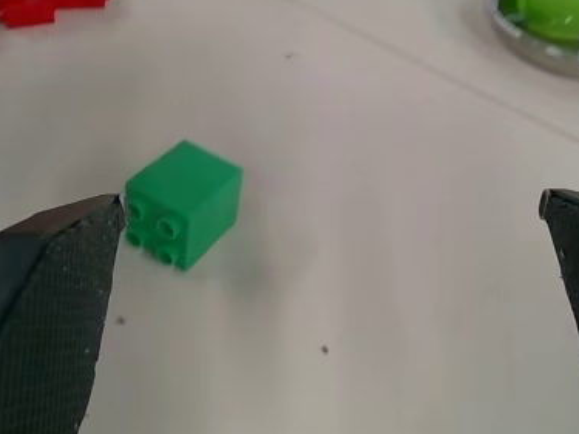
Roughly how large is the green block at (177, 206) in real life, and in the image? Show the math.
Real size ≈ 4.8 cm
Endpoints: (153, 256), (206, 150)
Apparent size = √((206 - 153)² + (256 - 150)²) = 119 px
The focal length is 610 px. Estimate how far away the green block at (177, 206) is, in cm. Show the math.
Distance from the camera = focal length × real size / apparent size = 610 × 4.8 / 119 = 24.6 cm
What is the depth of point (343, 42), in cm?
42.4
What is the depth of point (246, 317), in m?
0.232
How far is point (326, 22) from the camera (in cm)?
44.7
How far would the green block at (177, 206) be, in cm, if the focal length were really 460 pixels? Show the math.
Distance from the camera = focal length × real size / apparent size = 460 × 4.8 / 119 = 18.6 cm
